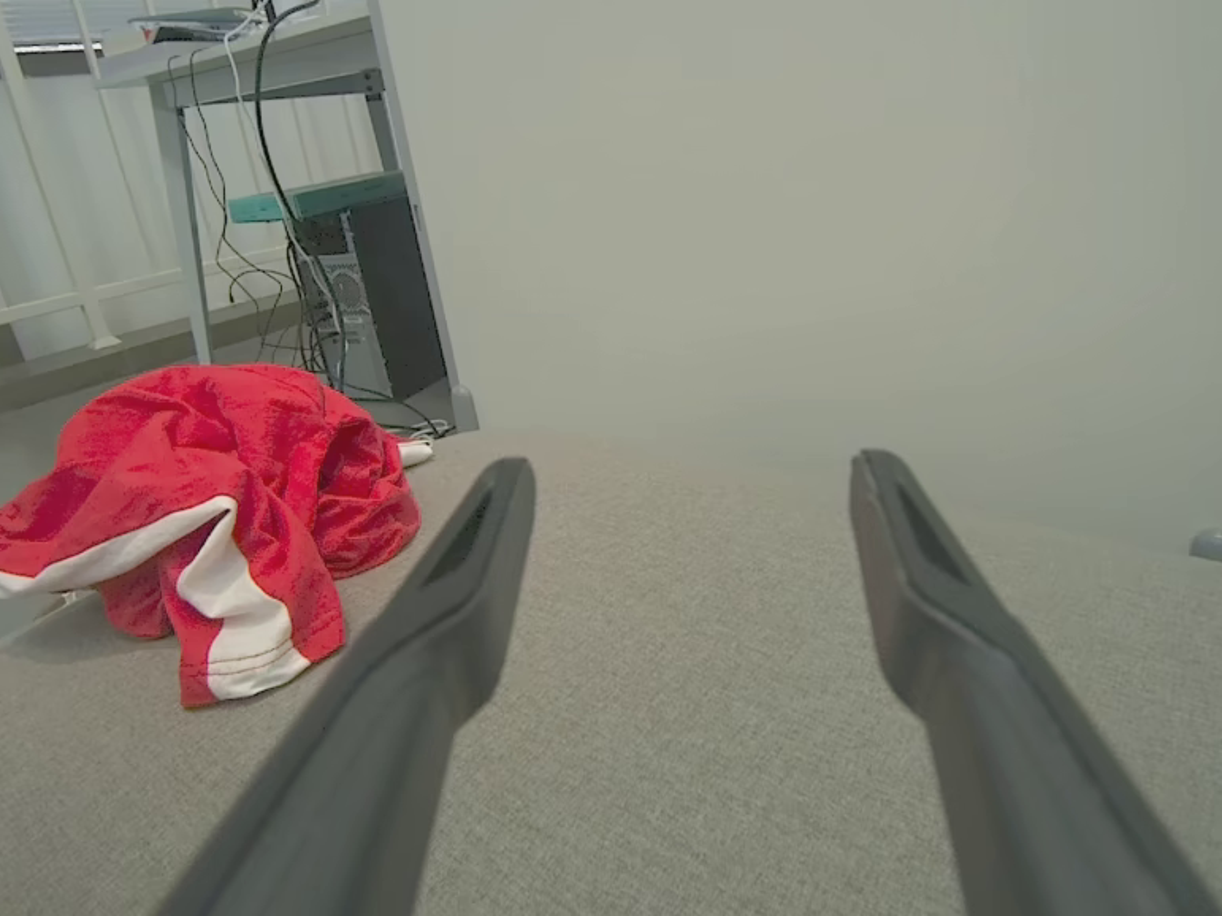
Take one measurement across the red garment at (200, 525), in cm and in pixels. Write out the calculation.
True size ≈ 16.0 cm
Edges: (129, 633), (302, 371)
Size in pixels = √((302 - 129)² + (633 - 371)²) = 314 px
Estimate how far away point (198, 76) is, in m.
1.365
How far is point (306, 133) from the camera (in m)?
2.673
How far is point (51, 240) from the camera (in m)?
2.267
